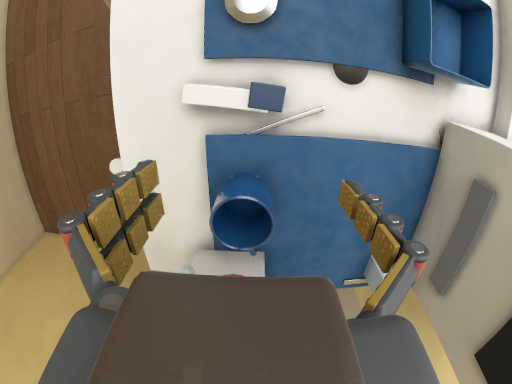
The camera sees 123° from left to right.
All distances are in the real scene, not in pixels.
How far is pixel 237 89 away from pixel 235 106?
25 millimetres

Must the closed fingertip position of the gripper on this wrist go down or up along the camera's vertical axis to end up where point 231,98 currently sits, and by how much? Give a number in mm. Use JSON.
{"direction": "up", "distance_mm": 131}

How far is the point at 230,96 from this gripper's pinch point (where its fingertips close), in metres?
0.203

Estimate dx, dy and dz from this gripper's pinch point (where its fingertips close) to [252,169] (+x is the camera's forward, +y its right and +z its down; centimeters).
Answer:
(21.8, -0.1, -3.4)

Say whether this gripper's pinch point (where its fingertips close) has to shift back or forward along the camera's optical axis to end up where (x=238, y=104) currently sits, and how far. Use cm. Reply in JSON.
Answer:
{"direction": "forward", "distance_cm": 15.5}

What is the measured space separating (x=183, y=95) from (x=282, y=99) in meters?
0.144

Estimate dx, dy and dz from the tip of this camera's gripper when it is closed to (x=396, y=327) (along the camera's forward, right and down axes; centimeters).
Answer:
(-12.7, 3.7, 3.4)

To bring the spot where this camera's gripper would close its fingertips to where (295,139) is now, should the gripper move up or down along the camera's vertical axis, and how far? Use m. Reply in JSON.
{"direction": "up", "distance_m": 0.080}

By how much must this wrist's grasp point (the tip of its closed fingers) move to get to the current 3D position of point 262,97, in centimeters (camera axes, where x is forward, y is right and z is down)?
(14.5, 1.4, -13.0)

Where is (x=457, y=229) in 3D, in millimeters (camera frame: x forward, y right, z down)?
(303, 348, 65)

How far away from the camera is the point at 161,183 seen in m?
0.419

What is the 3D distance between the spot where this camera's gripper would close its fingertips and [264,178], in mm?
227

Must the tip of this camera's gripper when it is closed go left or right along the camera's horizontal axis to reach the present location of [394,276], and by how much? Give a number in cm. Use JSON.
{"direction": "right", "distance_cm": 5.9}

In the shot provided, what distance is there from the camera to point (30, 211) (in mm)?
1385

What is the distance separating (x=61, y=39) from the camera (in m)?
0.897

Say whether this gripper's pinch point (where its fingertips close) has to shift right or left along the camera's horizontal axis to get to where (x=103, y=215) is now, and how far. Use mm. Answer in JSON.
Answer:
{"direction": "left", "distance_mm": 68}

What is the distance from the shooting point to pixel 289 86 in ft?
1.126

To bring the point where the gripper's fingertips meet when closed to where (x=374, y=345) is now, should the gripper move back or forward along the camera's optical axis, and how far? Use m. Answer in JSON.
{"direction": "back", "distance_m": 0.130}

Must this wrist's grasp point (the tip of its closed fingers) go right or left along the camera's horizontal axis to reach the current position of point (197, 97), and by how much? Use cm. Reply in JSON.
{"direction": "left", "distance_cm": 8.0}
